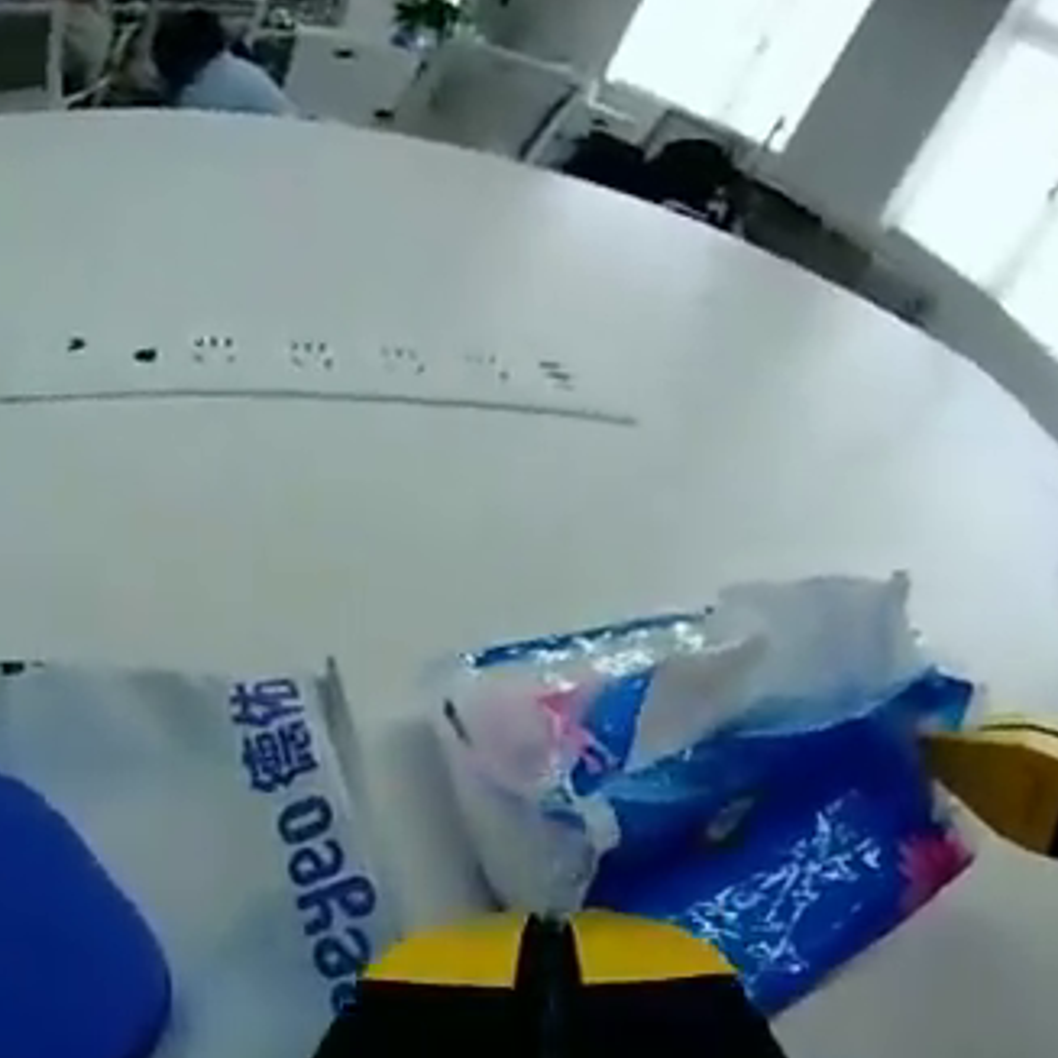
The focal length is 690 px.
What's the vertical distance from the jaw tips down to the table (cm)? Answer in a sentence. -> The drop is 3.2 centimeters.
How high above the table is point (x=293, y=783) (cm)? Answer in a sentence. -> It's 1.8 centimeters up.
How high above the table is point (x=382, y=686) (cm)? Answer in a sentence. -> It's 0.0 centimeters up.
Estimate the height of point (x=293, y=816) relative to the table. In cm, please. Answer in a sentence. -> It's 1.7 centimeters up.
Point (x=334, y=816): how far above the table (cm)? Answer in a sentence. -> Its height is 2.1 centimeters.
